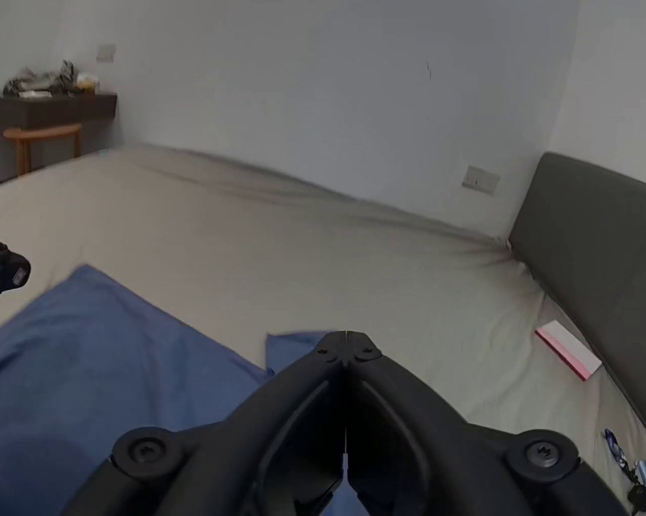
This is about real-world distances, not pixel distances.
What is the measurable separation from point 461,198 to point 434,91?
19.96 inches

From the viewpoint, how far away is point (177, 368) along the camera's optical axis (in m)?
0.38

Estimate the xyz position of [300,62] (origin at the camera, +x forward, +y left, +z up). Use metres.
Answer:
(1.042, 0.112, 0.834)

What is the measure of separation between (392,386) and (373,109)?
4.041 ft

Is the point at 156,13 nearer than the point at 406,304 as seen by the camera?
No

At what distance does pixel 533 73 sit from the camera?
0.87 metres

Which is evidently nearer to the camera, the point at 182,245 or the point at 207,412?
the point at 207,412

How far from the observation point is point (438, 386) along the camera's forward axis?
1.507 feet

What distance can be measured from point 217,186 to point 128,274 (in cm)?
59.1

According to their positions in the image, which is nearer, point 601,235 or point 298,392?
point 298,392

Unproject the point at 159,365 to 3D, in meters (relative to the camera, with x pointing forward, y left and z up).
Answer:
(0.377, 0.246, -0.168)

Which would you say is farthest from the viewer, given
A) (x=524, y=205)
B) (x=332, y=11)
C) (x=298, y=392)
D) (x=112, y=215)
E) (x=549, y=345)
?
(x=524, y=205)

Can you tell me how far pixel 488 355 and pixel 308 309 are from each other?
1.318 feet

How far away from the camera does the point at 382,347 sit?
52.5 centimetres

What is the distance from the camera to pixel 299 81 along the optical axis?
108.5 cm

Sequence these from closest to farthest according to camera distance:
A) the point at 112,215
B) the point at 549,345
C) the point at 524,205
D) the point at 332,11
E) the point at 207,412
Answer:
the point at 207,412, the point at 549,345, the point at 112,215, the point at 332,11, the point at 524,205

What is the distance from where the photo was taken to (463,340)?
22.82 inches

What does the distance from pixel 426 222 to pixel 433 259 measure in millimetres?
352

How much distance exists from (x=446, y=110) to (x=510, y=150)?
36.6 centimetres

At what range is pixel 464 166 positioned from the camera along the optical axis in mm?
1147

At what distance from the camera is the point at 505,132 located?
103.5cm

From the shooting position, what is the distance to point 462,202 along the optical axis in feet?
4.02

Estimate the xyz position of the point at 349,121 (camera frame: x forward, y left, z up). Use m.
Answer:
(1.139, -0.107, 0.585)
